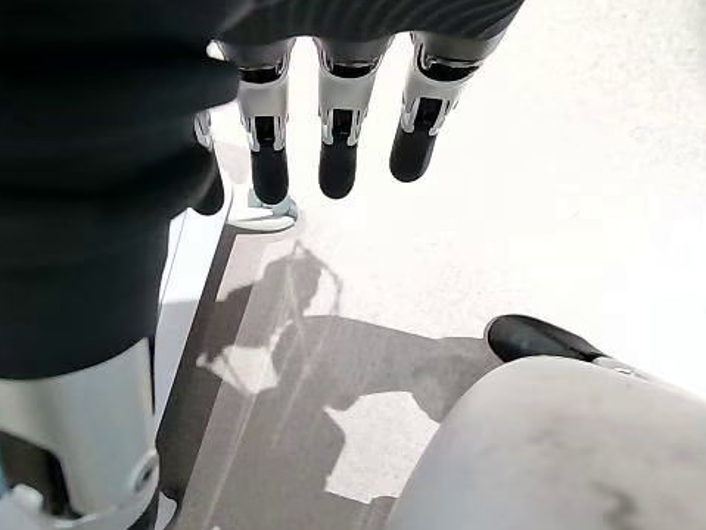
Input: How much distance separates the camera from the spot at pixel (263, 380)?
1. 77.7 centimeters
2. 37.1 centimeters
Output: 1.
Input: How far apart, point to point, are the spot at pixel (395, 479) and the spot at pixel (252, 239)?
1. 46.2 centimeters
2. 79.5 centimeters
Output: 1.
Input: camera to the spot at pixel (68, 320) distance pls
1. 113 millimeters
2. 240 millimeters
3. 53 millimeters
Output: 3.
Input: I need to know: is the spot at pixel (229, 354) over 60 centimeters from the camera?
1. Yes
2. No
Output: 1.
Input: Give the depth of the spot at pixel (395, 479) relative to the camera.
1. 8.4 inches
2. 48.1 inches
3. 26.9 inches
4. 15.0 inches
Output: 3.
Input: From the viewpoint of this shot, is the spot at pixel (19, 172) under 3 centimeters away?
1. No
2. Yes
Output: 1.
